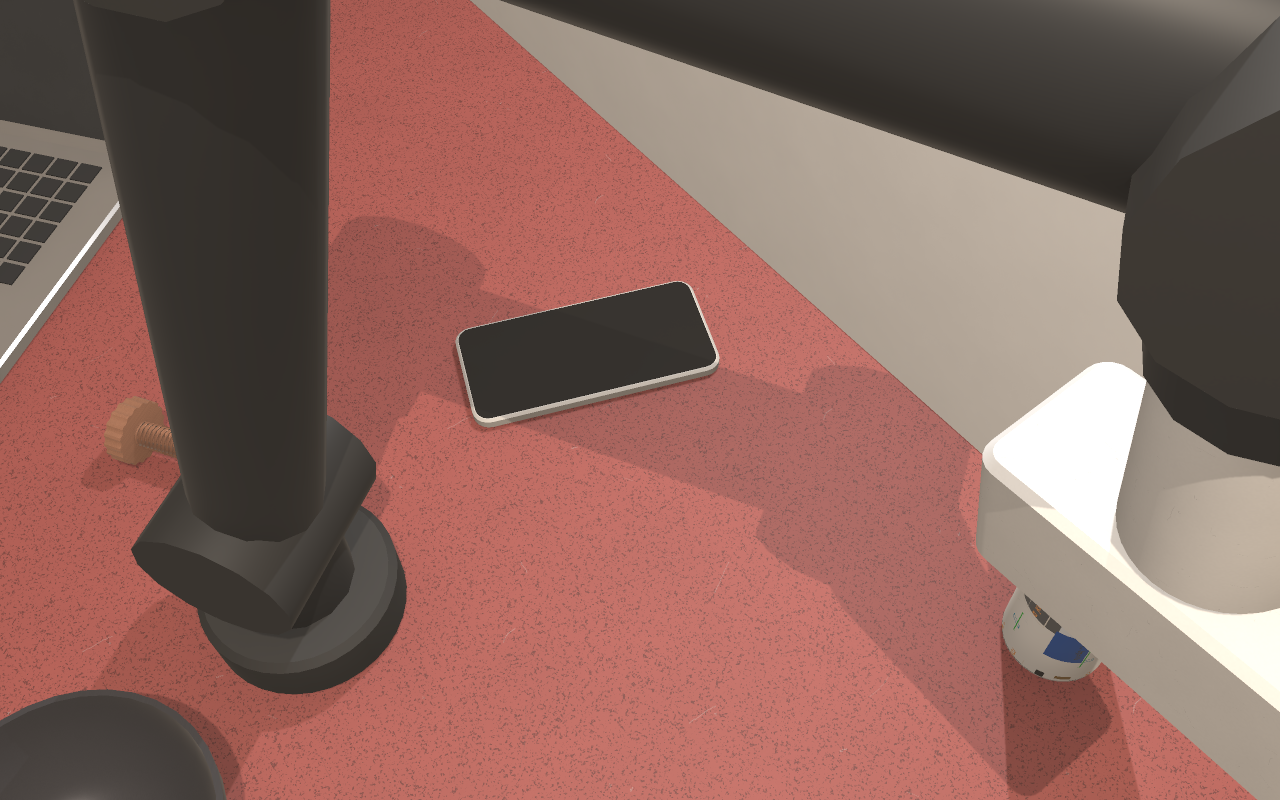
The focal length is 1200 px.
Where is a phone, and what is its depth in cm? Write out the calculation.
Location: (585, 353)
Endpoints: (465, 381), (706, 323)
Span in the image = sqrt((706 - 465)^2 + (381 - 323)^2) = 248 px
Real span ≈ 15.3 cm
Depth = focal length * real span / span in the image = 1200 * 15.3 / 248 = 74.0 cm
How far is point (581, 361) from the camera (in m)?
0.729
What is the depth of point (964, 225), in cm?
84.2
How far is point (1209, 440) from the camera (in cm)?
26.1
